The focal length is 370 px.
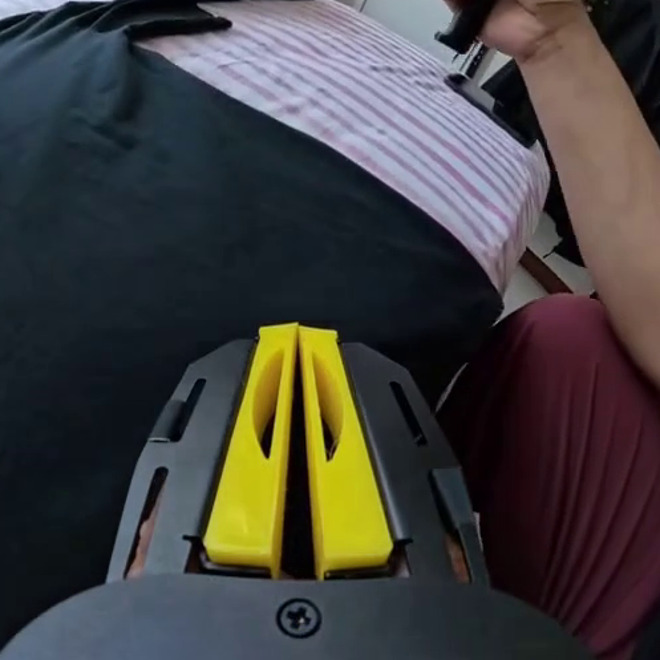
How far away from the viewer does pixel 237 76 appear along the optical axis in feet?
1.115

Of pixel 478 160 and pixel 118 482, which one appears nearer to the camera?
pixel 118 482

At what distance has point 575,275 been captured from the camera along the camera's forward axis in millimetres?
1275

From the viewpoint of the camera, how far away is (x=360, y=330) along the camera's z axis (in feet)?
0.701

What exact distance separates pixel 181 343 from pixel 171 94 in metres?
0.250

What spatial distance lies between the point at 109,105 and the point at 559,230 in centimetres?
139.5

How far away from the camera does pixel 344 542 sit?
6.4 cm

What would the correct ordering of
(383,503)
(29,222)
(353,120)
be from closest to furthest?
(383,503) → (29,222) → (353,120)

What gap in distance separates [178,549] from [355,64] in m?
0.577

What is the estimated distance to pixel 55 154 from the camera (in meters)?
0.208

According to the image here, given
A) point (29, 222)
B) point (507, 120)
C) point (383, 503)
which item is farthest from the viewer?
point (507, 120)

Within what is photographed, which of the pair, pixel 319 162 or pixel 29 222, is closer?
pixel 29 222

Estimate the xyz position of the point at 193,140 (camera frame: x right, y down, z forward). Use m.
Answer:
(-0.103, -0.148, 0.255)

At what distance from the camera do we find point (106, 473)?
135mm

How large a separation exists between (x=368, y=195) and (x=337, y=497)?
0.247 m

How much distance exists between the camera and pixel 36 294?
159 mm

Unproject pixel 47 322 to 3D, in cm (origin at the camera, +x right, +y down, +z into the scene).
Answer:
(-14.2, -0.4, 15.5)

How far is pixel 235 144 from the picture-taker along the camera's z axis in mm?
265

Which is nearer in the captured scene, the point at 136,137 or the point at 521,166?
the point at 136,137

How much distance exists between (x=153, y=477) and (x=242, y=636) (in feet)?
0.132

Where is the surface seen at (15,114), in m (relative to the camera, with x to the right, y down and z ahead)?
(-0.261, -0.185, 0.212)

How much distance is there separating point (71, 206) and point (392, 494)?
24.1cm

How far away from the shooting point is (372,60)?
0.489 metres
